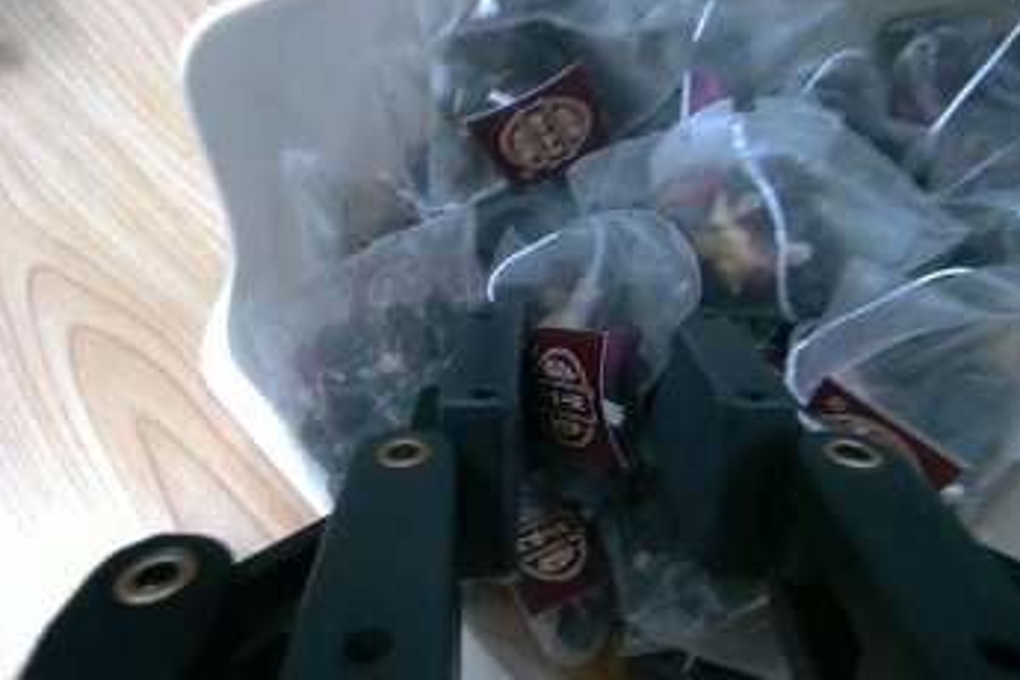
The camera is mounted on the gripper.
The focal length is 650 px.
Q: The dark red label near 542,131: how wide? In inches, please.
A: The estimated width of the dark red label near 542,131 is 0.7 inches.
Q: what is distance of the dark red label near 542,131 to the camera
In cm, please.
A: The dark red label near 542,131 appears at a camera distance of 10.4 centimeters.
